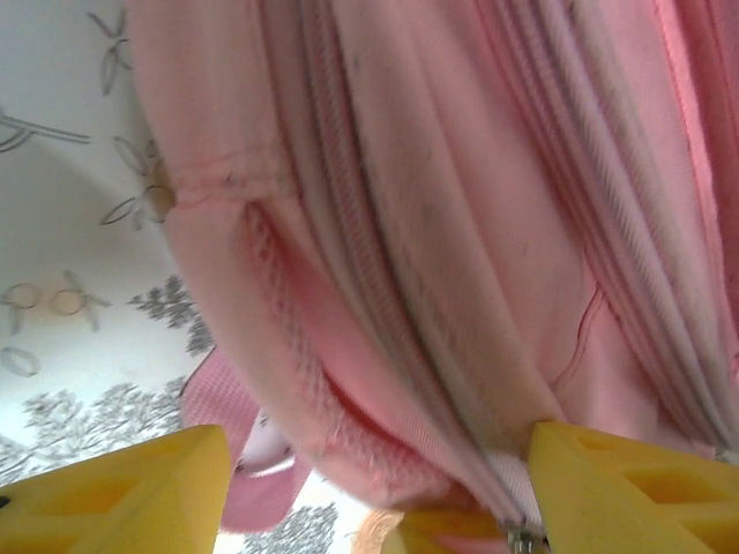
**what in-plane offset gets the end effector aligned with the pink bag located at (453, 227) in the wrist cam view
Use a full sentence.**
To point right at the pink bag, I need to shift 1.3 cm right and 4.4 cm up.

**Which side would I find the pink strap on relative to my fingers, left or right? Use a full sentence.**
In the photo, the pink strap is found to the left of the gripper.

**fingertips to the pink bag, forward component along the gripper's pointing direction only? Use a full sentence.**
Counting only the direction the gripper points, the pink bag is ahead of the jaw tips by 0.9 cm.

